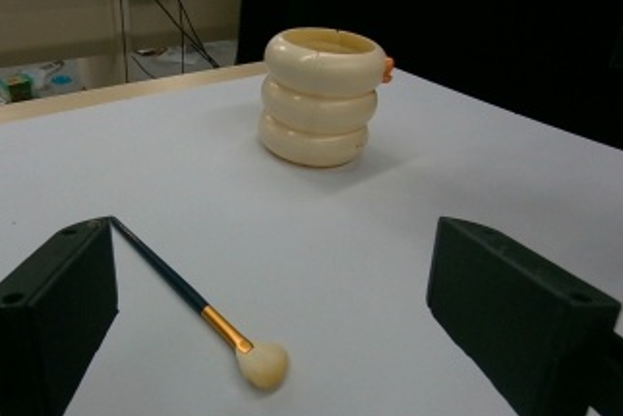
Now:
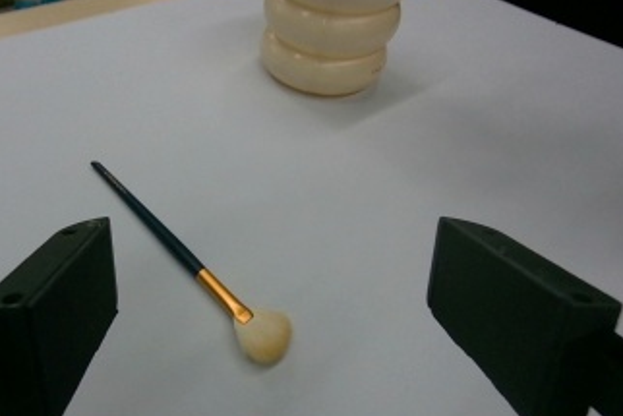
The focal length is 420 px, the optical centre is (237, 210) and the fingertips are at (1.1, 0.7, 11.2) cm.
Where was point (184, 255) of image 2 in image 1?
[190, 293]
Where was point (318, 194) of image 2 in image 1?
[312, 245]
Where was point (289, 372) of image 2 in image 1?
[289, 397]
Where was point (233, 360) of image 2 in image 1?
[235, 388]
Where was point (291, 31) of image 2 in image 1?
[284, 113]
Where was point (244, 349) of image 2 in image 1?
[246, 376]
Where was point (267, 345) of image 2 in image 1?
[267, 372]
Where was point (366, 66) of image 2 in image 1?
[350, 142]
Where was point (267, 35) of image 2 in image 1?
[264, 117]
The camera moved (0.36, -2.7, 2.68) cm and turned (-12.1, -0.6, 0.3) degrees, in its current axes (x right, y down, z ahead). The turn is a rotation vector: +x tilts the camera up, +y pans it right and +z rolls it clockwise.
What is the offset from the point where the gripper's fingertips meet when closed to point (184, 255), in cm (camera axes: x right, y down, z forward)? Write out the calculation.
Same point in image 1: (190, 293)
Lens distortion: small
With the camera's turn undone = (190, 293) rotated by (12.1, 0.6, -0.3) degrees = (196, 203)
Parallax in y = 203 - 255 = -52 px
Pixels from centre = 203 - 210 = -7 px
Depth = (focal length · move down - pixels from centre · move ahead) / parallax = (420 · (-2.7) - (-7) · 2.68) / (-52) = (-1134 - (-18.76)) / (-52) = -1115.24 / (-52) = 21.4 cm
Right of the camera = (x - centre x) · depth / focal length = (184 - 237) · 21.4 / 420 = -2.7 cm
Down from the camera = (y - centre y) · depth / focal length = (255 - 210) · 21.4 / 420 = 2.3 cm
From the fingertips = (right, down, depth) - fingertips = (-2.7, 2.3, 21.4) - (1.1, 0.7, 11.2) = (-3.8, 1.6, 10.2) cm
Would closing now pinch that exact spot? no
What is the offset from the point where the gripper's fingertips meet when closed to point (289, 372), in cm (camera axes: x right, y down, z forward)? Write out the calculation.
Same point in image 1: (289, 397)
Lens distortion: small
With the camera's turn undone = (289, 397) rotated by (12.1, 0.6, -0.3) degrees = (291, 298)
Parallax in y = 298 - 372 = -74 px
Pixels from centre = 298 - 210 = 88 px
Depth = (focal length · move down - pixels from centre · move ahead) / parallax = (420 · (-2.7) - 88 · 2.68) / (-74) = (-1134 - 235.84) / (-74) = -1369.84 / (-74) = 18.5 cm
Right of the camera = (x - centre x) · depth / focal length = (289 - 237) · 18.5 / 420 = 2.3 cm
Down from the camera = (y - centre y) · depth / focal length = (372 - 210) · 18.5 / 420 = 7.1 cm
From the fingertips = (right, down, depth) - fingertips = (2.3, 7.1, 18.5) - (1.1, 0.7, 11.2) = (1.2, 6.4, 7.3) cm
Would closing now pinch that exact spot? no
